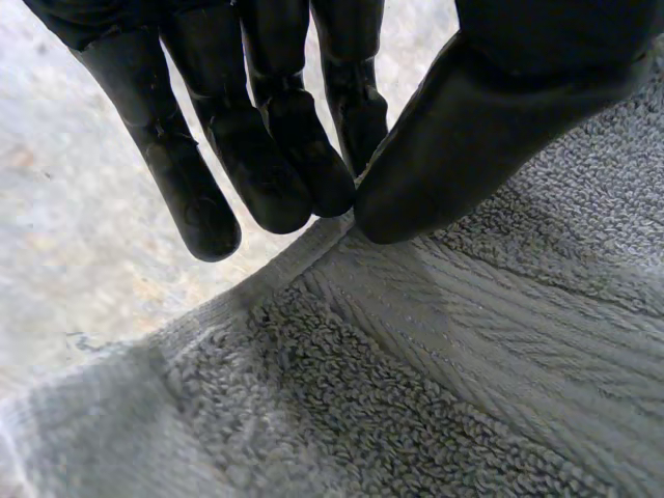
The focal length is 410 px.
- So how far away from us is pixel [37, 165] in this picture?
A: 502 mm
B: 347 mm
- A
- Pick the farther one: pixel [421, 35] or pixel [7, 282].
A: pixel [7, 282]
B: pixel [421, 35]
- B
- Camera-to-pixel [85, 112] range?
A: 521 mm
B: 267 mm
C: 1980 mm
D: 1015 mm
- A
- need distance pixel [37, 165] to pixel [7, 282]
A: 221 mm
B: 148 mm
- B
